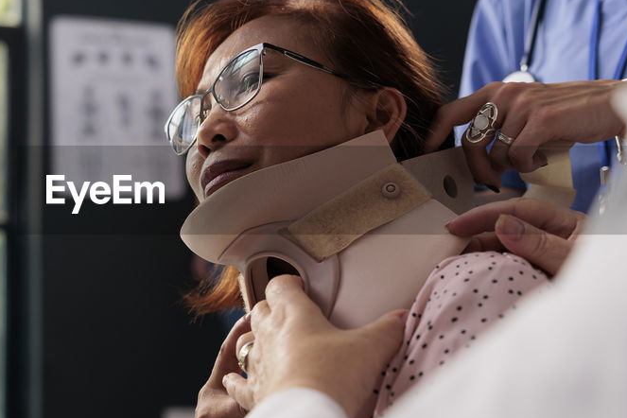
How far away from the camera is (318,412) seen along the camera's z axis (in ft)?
1.82

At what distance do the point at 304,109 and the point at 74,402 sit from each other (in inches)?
94.5

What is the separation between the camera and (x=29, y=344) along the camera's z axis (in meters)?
3.34

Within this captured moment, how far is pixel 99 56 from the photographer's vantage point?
11.4 ft

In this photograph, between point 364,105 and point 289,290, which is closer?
point 289,290

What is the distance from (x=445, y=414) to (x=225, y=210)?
2.00 ft

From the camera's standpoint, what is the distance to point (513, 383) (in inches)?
16.4

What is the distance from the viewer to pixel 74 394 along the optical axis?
3248 mm

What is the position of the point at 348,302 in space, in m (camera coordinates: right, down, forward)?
(0.03, 0.09, 0.97)

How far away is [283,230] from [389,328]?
29 cm

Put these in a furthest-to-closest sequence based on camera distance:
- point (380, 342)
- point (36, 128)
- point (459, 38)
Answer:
point (459, 38), point (36, 128), point (380, 342)

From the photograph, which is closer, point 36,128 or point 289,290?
point 289,290

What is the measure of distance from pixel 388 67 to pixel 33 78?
257 cm

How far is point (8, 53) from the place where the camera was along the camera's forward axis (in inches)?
140

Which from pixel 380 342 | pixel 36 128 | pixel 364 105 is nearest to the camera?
pixel 380 342

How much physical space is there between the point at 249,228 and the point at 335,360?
0.40 meters

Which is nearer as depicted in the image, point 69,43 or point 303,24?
point 303,24

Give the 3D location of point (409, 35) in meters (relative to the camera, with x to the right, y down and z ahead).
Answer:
(0.13, -0.23, 1.33)

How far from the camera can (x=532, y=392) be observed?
0.41 meters

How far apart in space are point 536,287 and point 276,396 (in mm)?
327

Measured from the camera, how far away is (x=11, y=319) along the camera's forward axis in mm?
3382

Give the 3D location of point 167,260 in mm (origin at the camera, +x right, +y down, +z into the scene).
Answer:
(-526, 187, 3480)

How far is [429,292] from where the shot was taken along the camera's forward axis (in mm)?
880
